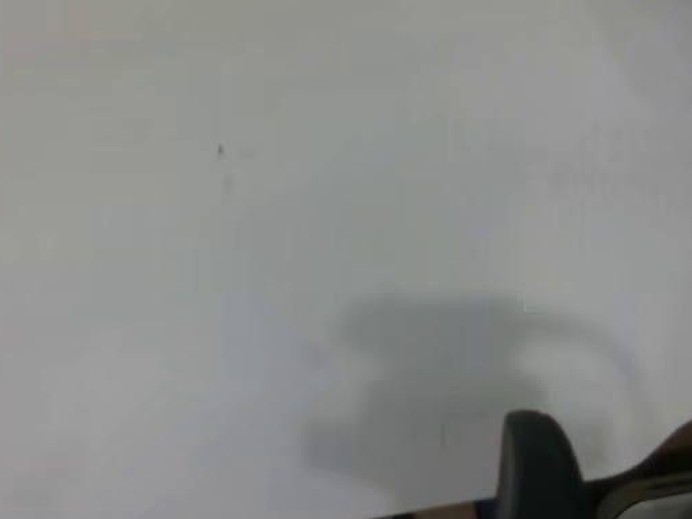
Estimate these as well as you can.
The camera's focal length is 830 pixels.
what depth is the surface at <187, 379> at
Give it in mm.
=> 495 mm
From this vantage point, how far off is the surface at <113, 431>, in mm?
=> 501 mm
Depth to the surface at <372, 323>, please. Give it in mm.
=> 478 mm
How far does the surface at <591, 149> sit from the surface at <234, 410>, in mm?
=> 252 mm
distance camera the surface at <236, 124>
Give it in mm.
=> 496 mm
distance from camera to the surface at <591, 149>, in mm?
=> 462 mm
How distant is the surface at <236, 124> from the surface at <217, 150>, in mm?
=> 19 mm
